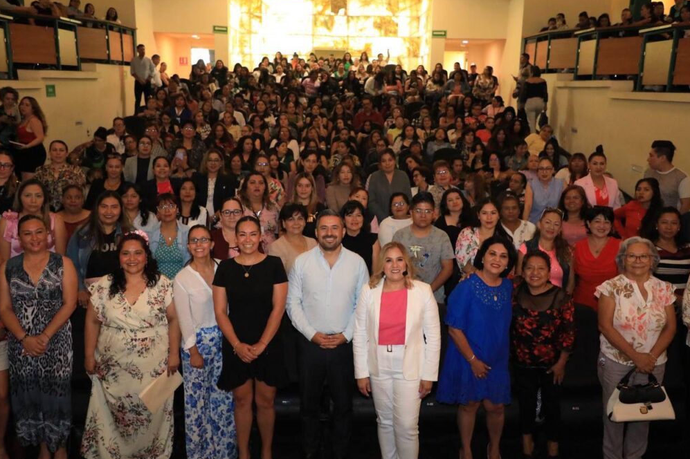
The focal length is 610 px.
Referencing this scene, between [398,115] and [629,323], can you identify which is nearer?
[629,323]

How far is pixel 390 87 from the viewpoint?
14.9 metres

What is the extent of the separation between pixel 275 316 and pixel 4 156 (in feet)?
9.43

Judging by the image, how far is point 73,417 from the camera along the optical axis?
432 cm

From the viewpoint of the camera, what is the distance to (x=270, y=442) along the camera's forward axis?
4002mm

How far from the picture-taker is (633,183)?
30.2 ft

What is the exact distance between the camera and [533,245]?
15.1ft

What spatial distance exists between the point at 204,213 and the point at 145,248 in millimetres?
1583

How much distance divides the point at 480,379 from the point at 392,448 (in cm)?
70

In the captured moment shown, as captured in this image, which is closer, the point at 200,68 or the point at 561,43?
the point at 561,43

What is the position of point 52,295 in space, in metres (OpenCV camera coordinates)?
(-1.85, 0.42, 3.88)

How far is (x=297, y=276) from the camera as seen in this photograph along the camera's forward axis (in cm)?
395

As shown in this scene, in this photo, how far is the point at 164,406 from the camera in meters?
3.96

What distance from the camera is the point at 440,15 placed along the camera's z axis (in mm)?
19269

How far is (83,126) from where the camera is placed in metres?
12.1

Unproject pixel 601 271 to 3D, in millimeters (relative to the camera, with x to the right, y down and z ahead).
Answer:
(1870, 306, 4473)

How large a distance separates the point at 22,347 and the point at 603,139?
31.2 feet

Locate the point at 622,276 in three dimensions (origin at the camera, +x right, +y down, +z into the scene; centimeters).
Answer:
(177, 30, 391)

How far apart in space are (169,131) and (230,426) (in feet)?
20.8

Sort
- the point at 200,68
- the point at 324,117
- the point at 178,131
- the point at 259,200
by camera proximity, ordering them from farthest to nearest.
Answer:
1. the point at 200,68
2. the point at 324,117
3. the point at 178,131
4. the point at 259,200

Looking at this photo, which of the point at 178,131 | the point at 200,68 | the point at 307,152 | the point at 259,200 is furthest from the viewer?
the point at 200,68

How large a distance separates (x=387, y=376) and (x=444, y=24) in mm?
17531
